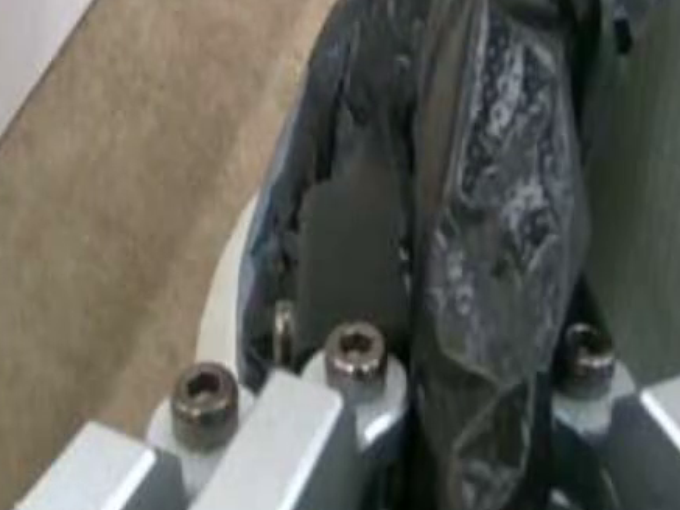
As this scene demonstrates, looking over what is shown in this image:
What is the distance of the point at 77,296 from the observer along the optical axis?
0.532 metres

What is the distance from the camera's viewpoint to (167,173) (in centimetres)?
57.6

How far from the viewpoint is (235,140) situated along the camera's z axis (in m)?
0.596

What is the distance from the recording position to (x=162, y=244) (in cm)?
55.7

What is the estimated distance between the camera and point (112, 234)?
1.810 feet

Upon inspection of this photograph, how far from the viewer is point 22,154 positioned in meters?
0.554

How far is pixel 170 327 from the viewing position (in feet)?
1.770

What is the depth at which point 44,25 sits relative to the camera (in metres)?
0.512

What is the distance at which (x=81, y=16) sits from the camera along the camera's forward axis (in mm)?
595
